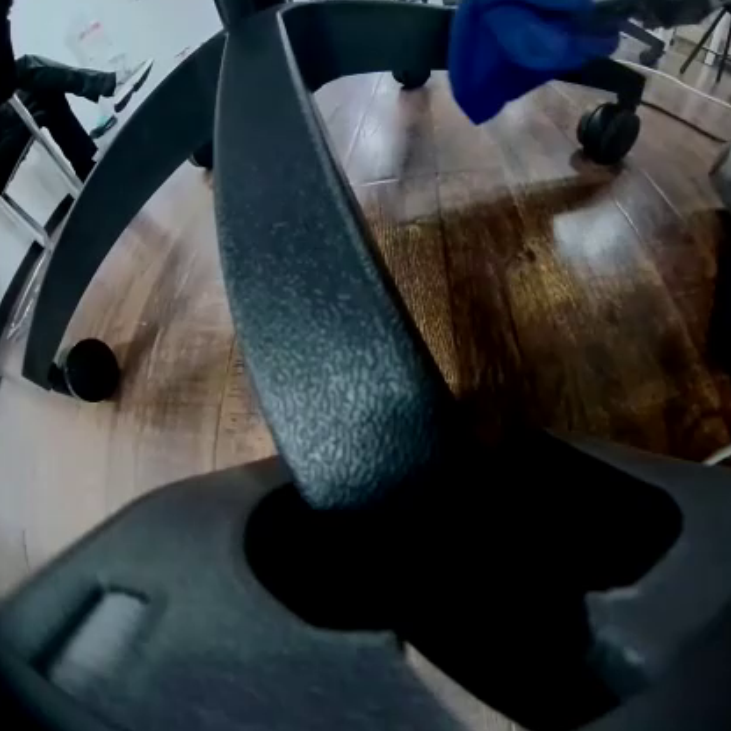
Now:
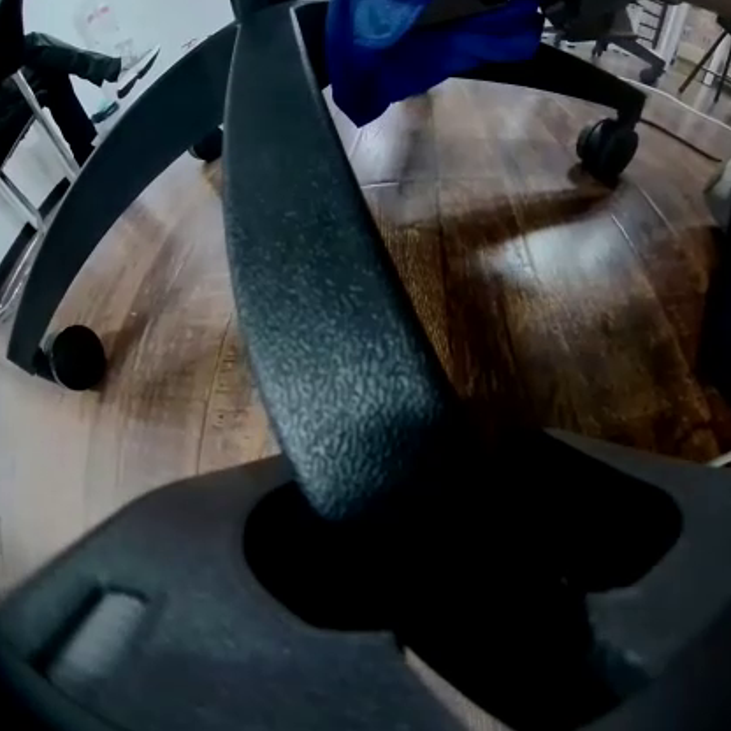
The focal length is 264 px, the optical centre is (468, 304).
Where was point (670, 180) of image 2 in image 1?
[674, 163]
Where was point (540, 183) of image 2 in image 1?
[541, 172]
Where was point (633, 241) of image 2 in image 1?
[638, 227]
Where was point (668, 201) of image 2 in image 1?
[673, 184]
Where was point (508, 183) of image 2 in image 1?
[509, 173]
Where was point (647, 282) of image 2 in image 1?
[654, 268]
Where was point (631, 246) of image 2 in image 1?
[636, 232]
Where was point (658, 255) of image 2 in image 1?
[664, 240]
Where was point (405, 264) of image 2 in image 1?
[407, 261]
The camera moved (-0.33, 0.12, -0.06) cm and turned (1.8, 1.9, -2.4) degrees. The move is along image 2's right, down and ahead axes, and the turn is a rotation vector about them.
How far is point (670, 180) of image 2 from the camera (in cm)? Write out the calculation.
In image 1: (674, 163)
Lens distortion: too large to triangulate
Estimated depth ≈ 28.7 cm
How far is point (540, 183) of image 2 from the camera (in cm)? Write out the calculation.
In image 1: (541, 172)
Lens distortion: too large to triangulate
Estimated depth ≈ 25.2 cm
